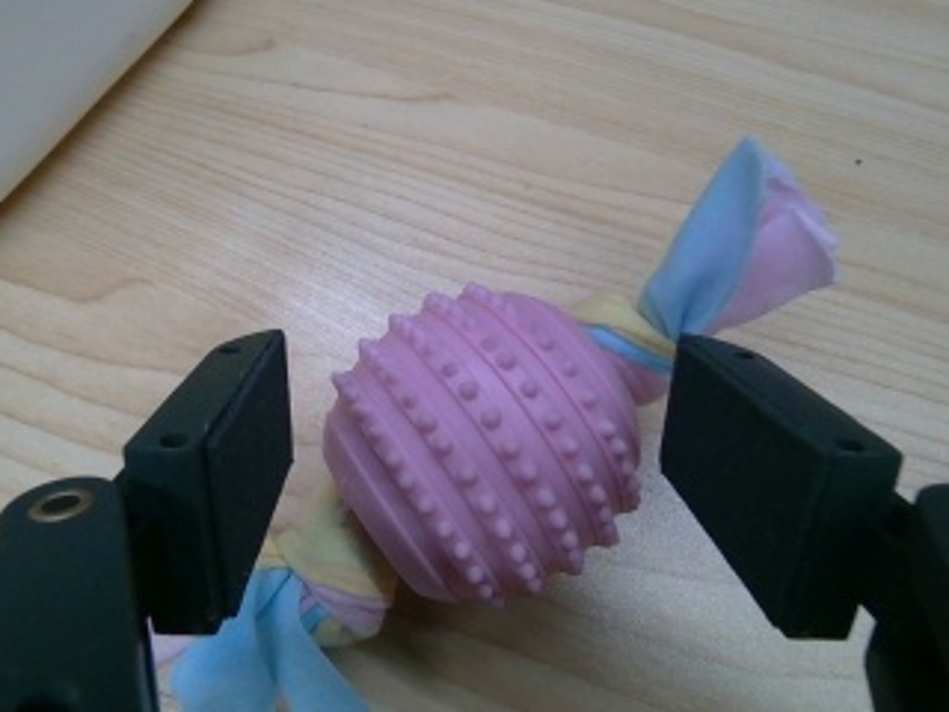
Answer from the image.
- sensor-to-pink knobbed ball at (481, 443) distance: 0.087 m.
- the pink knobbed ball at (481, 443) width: 0.043 m.
